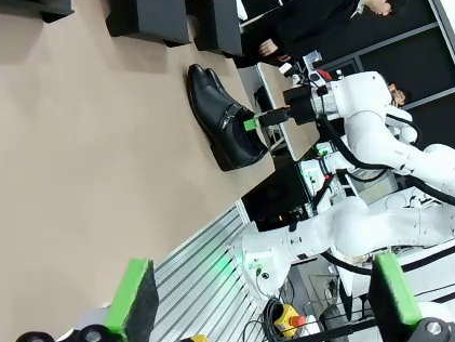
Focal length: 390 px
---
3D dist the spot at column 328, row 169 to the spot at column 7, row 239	2082 millimetres.
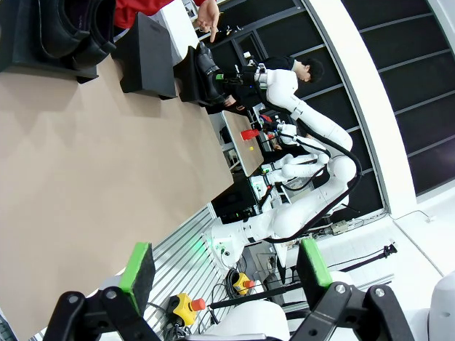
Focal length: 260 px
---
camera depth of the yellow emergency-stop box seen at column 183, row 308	687 millimetres.
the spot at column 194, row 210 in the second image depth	824 millimetres.
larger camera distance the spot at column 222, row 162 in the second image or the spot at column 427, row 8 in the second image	The spot at column 427, row 8 in the second image.
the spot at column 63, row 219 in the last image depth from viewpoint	370 millimetres.
